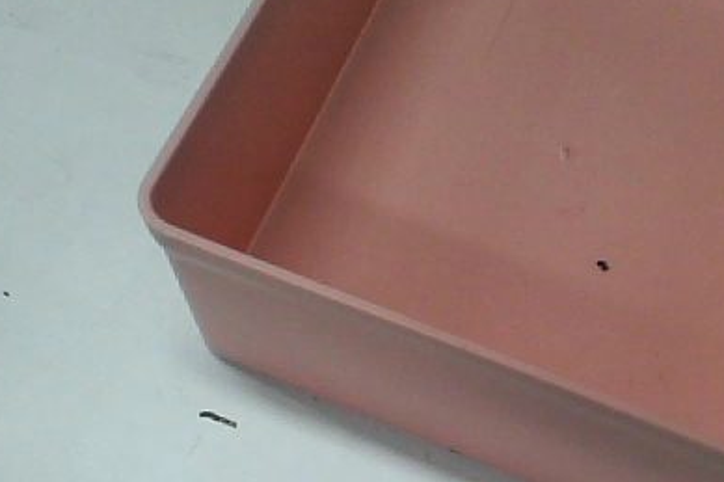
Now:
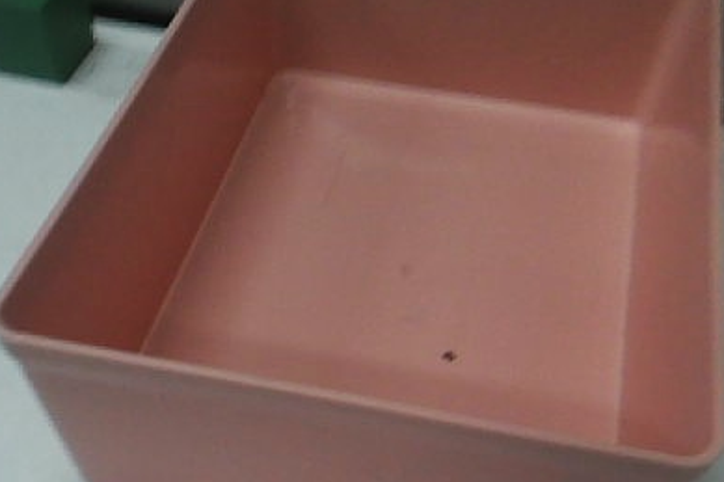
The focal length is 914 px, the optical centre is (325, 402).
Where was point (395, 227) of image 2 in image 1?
[566, 94]
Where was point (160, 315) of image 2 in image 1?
[298, 161]
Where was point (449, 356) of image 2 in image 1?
[602, 265]
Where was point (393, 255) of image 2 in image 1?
[559, 129]
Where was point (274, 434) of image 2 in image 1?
[428, 366]
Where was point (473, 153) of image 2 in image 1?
[670, 11]
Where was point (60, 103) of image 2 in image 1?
out of view
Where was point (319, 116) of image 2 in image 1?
out of view
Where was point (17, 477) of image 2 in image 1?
[137, 325]
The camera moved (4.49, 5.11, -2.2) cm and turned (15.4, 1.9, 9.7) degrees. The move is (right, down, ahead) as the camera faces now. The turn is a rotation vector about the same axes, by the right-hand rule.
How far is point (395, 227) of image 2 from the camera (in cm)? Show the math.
Match in image 1: (566, 94)
Lens distortion: small
With the camera's turn undone = (566, 94) rotated by (-15.4, -1.9, -9.7) degrees = (490, 320)
Parallax in x = 490 − 395 = 95 px
Pixels from centre = 490 − 325 = 165 px
Depth = (focal length × move right − pixels from centre × move ahead) / parallax = (914 × 4.49 − 165 × (-2.2)) / 95 = (4103.86 − (-363)) / 95 = 4466.86 / 95 = 47.0 cm
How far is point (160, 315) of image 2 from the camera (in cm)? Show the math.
Match in image 1: (298, 161)
Lens distortion: small
With the camera's turn undone = (298, 161) rotated by (-15.4, -1.9, -9.7) degrees = (250, 421)
Parallax in y = 421 − 315 = 106 px
Pixels from centre = 421 − 402 = 19 px
Depth = (focal length × move down − pixels from centre × move ahead) / parallax = (914 × 5.11 − 19 × (-2.2)) / 106 = (4670.54 − (-41.8)) / 106 = 4712.34 / 106 = 44.5 cm
